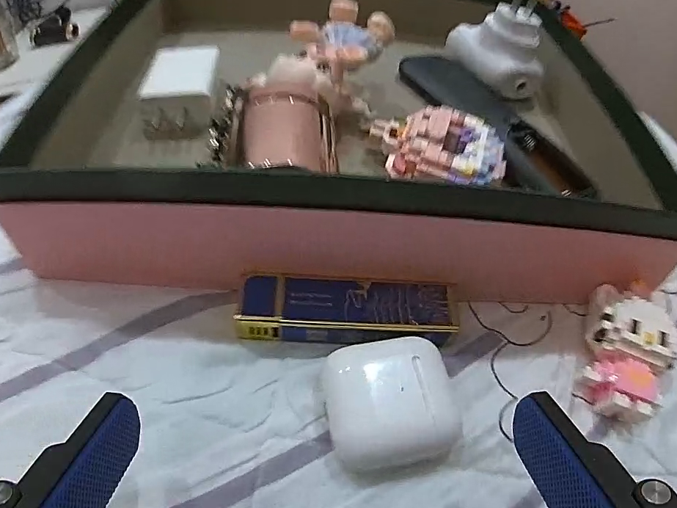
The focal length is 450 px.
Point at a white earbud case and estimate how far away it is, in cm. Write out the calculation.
Position in the image: (389, 404)
Opposite edges: (326, 419), (454, 390)
Apparent size = sqrt((454 - 326)^2 + (419 - 390)^2) = 131 px
Actual size ≈ 4.1 cm
Distance from the camera = focal length * actual size / apparent size = 450 * 4.1 / 131 = 14.1 cm
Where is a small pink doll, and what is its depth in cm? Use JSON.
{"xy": [345, 40], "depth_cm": 20.6}
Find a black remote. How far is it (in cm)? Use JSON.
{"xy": [488, 106], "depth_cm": 23.1}
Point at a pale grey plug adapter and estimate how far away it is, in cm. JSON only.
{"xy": [499, 48], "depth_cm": 24.1}
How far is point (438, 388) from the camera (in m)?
0.14
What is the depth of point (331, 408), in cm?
13.6
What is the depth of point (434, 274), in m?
0.16
